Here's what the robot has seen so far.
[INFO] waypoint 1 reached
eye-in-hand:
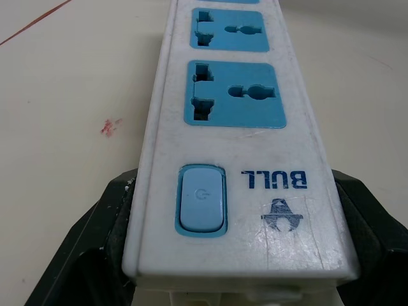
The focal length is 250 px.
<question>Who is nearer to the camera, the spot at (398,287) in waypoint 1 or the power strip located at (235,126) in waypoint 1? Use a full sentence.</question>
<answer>Comparing how far the spot at (398,287) in waypoint 1 and the power strip located at (235,126) in waypoint 1 are from the camera, the nearer is the spot at (398,287) in waypoint 1.</answer>
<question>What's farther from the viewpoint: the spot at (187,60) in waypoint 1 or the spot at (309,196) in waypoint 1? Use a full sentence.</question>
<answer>Of the spot at (187,60) in waypoint 1 and the spot at (309,196) in waypoint 1, the one sitting further away is the spot at (187,60) in waypoint 1.</answer>
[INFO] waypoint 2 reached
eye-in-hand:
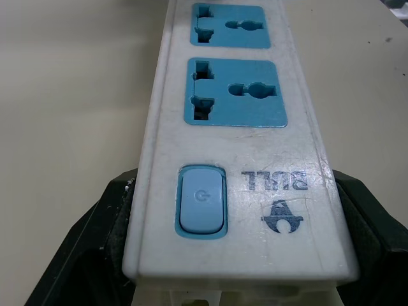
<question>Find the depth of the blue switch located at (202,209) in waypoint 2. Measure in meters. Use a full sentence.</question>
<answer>The blue switch located at (202,209) in waypoint 2 appears at a camera distance of 0.065 meters.</answer>
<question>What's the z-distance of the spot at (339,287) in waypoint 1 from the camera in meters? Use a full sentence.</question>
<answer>Relative to the camera, the spot at (339,287) in waypoint 1 sits at a depth of 0.066 meters.</answer>
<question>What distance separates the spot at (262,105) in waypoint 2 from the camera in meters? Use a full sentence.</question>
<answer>The distance between the lens and the spot at (262,105) in waypoint 2 is 0.084 meters.</answer>
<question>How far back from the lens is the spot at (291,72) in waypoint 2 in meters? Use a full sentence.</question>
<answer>The range from the camera to the spot at (291,72) in waypoint 2 is 0.095 meters.</answer>
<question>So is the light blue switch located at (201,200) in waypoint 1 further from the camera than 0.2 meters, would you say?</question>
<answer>no</answer>
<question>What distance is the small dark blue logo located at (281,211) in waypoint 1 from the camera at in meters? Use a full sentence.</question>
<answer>As far as I can tell, the small dark blue logo located at (281,211) in waypoint 1 is 0.065 meters from the camera.</answer>
